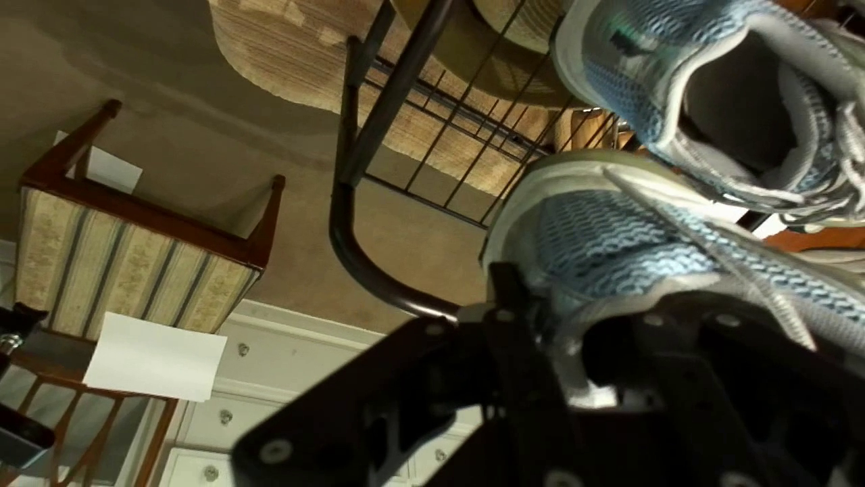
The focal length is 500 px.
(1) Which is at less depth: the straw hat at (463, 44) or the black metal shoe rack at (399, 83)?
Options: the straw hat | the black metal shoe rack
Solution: the black metal shoe rack
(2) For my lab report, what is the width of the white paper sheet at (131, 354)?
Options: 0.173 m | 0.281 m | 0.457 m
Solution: 0.173 m
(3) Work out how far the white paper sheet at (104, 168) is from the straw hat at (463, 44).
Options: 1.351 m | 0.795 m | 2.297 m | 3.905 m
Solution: 1.351 m
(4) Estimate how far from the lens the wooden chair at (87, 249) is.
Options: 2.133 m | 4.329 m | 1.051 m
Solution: 1.051 m
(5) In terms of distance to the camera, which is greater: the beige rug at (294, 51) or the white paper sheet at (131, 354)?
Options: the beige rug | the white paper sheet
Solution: the white paper sheet
